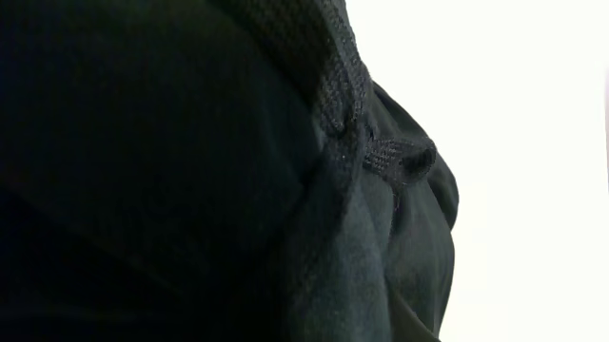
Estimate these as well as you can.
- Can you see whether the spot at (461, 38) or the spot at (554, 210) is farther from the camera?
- The spot at (554, 210).
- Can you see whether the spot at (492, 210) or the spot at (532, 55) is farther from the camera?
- The spot at (492, 210).
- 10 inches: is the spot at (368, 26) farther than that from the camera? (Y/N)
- Y.
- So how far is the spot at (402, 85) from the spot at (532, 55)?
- 5.8 inches.
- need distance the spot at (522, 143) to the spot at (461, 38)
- 6.8 inches.
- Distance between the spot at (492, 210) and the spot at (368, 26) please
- 13.7 inches.
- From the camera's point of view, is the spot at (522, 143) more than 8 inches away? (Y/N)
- Y.
